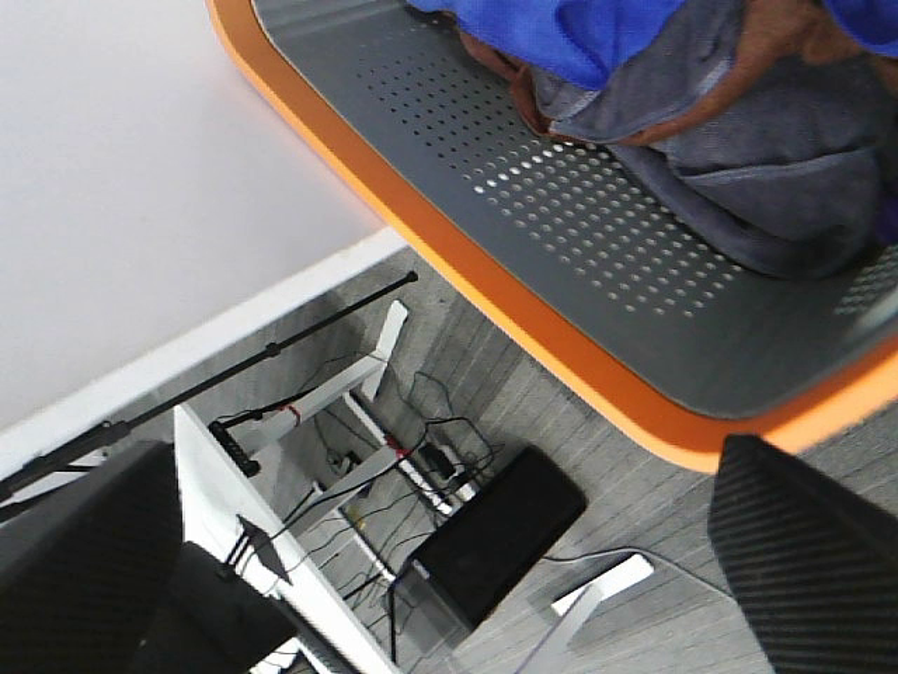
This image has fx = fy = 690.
Q: how much the gripper must go left-right, up-down and front-back for touching the grey cloth near 786,167?
A: 16.1 centimetres to the right, then 1.8 centimetres up, then 22.2 centimetres forward
Q: How distant is the brown cloth near 778,42 from the gripper fingertips?
A: approx. 29.2 centimetres
Q: How far to the left or right of where the gripper is pointing is the towel near 602,37?
A: 8.2 centimetres to the right
Q: The basket near 561,212 is how far from the camera?
A: approx. 38.1 centimetres
Q: How much up or down, in gripper terms, separates the jaws' aim from the towel near 602,37?
A: 7.5 centimetres up
Q: What is the projected distance from the fingertips to the towel near 602,37 along the approach direction?
A: approx. 27.2 centimetres
Q: I need to center on the basket near 561,212. Shift left or right?
A: right
